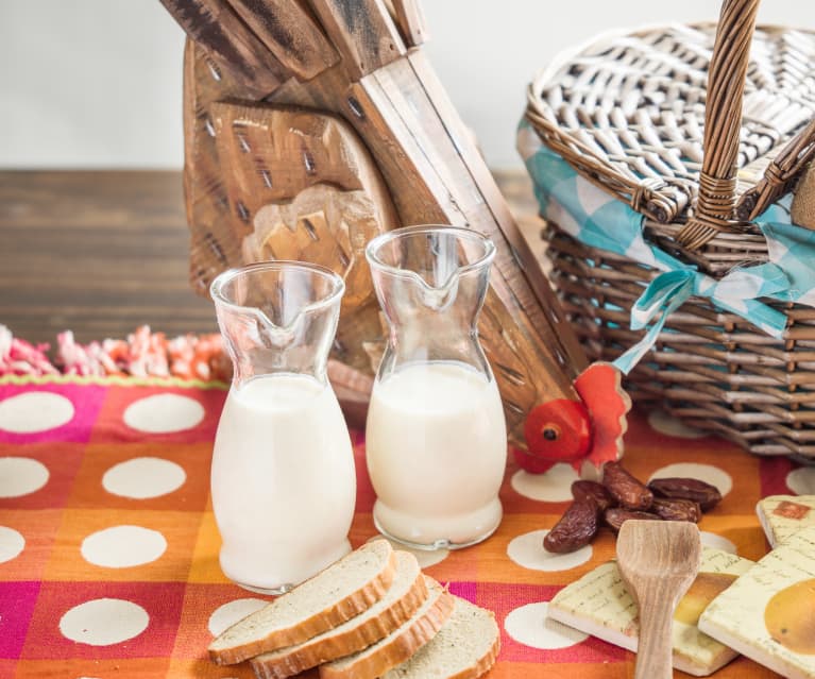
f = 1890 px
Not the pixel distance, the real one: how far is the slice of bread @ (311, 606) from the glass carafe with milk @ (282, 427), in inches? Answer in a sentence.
A string stretched from the slice of bread @ (311, 606) to the glass carafe with milk @ (282, 427) would measure 3.7 inches.
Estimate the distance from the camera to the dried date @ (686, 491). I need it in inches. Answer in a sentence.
The distance from the camera to the dried date @ (686, 491) is 41.5 inches.
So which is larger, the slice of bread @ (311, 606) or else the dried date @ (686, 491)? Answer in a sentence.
Judging true size, the larger of the slice of bread @ (311, 606) and the dried date @ (686, 491) is the slice of bread.
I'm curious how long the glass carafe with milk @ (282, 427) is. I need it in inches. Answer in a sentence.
Physically, the glass carafe with milk @ (282, 427) is about 6.6 inches in length.
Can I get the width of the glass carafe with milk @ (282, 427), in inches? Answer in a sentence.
The real width of the glass carafe with milk @ (282, 427) is roughly 2.6 inches.
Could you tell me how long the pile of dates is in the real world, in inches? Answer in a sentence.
The longest visible dimension of the pile of dates is 3.9 inches.
